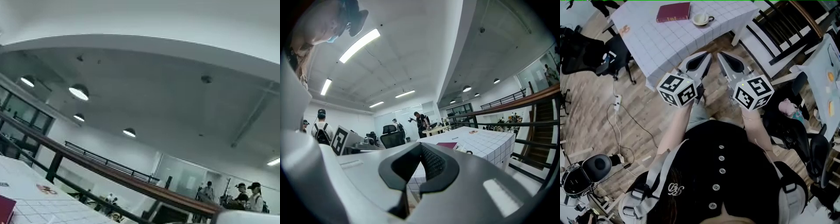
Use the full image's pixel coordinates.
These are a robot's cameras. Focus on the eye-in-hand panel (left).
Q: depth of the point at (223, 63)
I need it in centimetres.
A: around 127.4 centimetres
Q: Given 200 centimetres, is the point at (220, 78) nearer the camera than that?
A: no
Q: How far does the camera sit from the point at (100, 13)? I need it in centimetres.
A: around 201.7 centimetres
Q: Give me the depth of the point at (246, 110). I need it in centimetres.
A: around 342.6 centimetres
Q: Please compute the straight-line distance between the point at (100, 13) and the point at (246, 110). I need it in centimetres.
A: around 360.2 centimetres
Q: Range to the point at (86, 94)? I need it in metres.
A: around 3.928 metres
